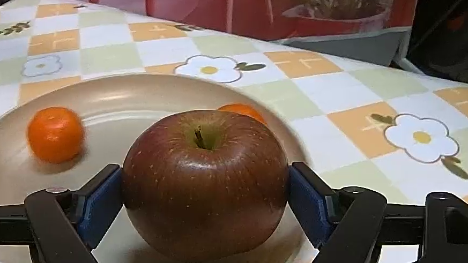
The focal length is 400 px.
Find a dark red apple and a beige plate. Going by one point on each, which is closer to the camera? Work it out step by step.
Dark red apple: pixel (206, 182), depth ~ 11.9 cm
Beige plate: pixel (139, 99), depth ~ 27.2 cm
Compare the depths: 11.9 < 27.2
Closer: dark red apple
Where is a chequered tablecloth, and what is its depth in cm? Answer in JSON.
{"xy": [466, 132], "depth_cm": 25.1}
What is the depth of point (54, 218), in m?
0.082
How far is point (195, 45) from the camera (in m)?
0.388
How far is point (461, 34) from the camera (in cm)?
102.8
